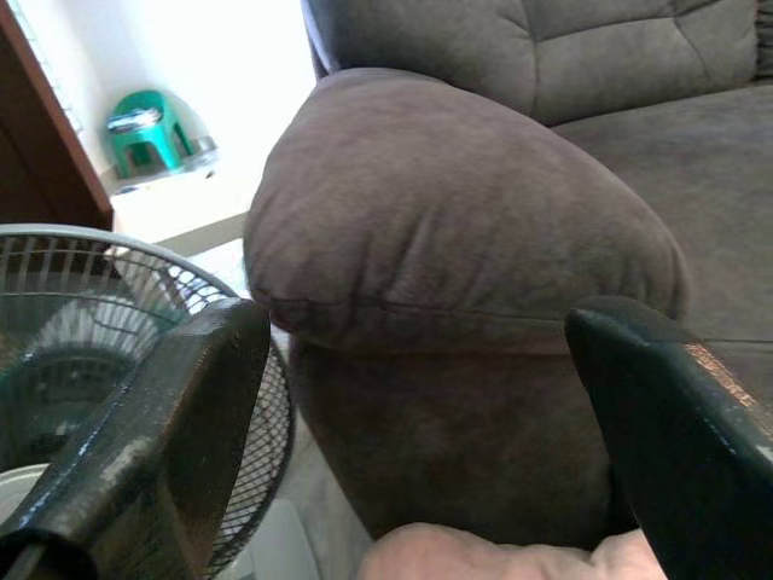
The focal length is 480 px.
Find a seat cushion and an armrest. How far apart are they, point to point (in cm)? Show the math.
Seat cushion: at (696, 156), depth ≈ 48.0 cm
Armrest: at (425, 220), depth ≈ 23.6 cm
Gap in the image plane ≈ 30.4 cm
Depth gap = 48.0 - 23.6 = 24.4 cm
Distance = √(gap in the image plane² + depth gap²) = √(30.4² + 24.4²) = 39.0 cm
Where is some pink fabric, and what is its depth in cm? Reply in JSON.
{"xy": [419, 550], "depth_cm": 36.1}
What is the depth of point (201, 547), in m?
0.07
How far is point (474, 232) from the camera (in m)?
0.24
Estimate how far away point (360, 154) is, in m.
0.27
